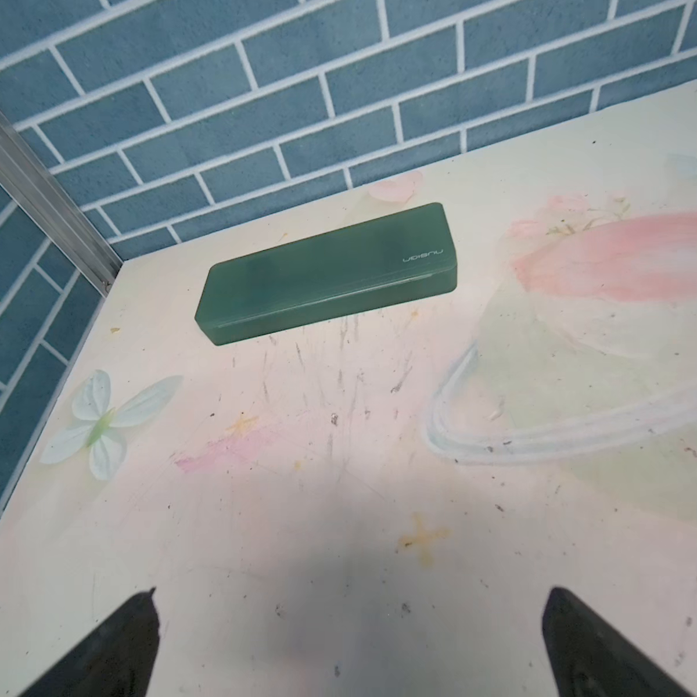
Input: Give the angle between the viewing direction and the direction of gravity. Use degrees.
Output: 45
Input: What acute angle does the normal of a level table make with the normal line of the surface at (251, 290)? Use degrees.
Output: 6
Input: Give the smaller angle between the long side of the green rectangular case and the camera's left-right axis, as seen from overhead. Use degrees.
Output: 1
